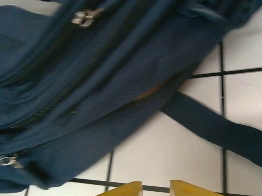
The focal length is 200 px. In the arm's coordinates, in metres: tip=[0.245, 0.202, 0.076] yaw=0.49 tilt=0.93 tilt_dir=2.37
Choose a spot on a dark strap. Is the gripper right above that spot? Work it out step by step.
Dark strap: pixel (252, 143)
Going straight down, the gripper lands at: (189, 194)
Error right in the picture ~ 0.050 m
Error up in the picture ~ 0.032 m
Picture right, in the arm's axes = (cos(yaw), sin(yaw)) = (cos(0.49), sin(0.49)) = (0.882, 0.471)
Picture up, in the arm's axes = (-sin(yaw), cos(yaw)) = (-0.471, 0.882)
Move = error right * picture right + error up * picture up = 0.050 * (0.882, 0.471) + 0.032 * (-0.471, 0.882) = (0.029, 0.052) m
Goal = tip + move = (0.245, 0.202) + (0.029, 0.052) = (0.274, 0.254) m
Distance to move = sqrt(0.029**2 + 0.052**2) = 0.060 m
Lined up (within 0.02 m)? 0.060 >= 0.02, so no
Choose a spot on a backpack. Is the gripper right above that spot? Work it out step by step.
Backpack: pixel (92, 61)
Going straight down, the gripper lands at: (189, 194)
Error right in the picture ~ -0.033 m
Error up in the picture ~ 0.073 m
Picture right, in the arm's axes = (cos(yaw), sin(yaw)) = (cos(0.49), sin(0.49)) = (0.882, 0.471)
Picture up, in the arm's axes = (-sin(yaw), cos(yaw)) = (-0.471, 0.882)
Move = error right * picture right + error up * picture up = -0.033 * (0.882, 0.471) + 0.073 * (-0.471, 0.882) = (-0.063, 0.049) m
Goal = tip + move = (0.245, 0.202) + (-0.063, 0.049) = (0.182, 0.251) m
Distance to move = sqrt((-0.063)**2 + 0.049**2) = 0.080 m
Lined up (within 0.02 m)? 0.080 >= 0.02, so no
